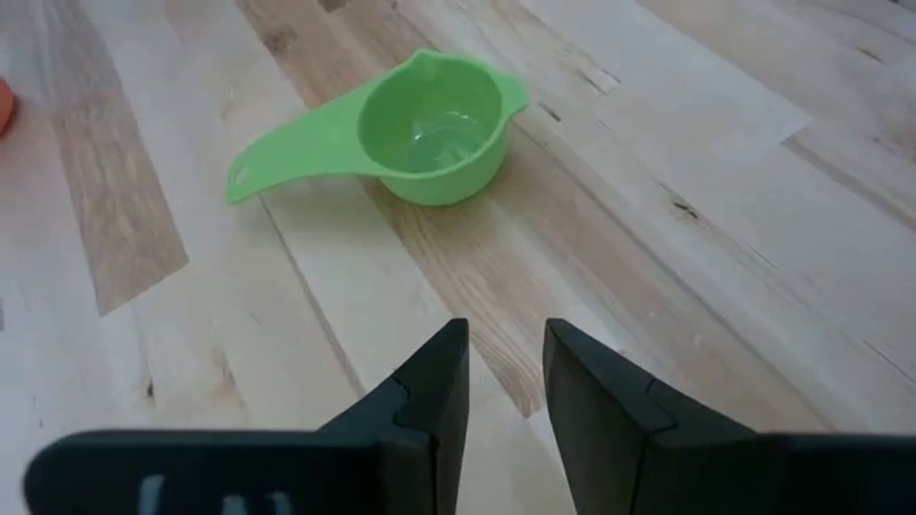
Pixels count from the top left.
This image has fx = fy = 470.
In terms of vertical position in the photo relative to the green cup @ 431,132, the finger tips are further down.
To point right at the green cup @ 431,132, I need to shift 27 mm to the left and 36 mm up.
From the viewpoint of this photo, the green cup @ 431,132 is 218 mm away.
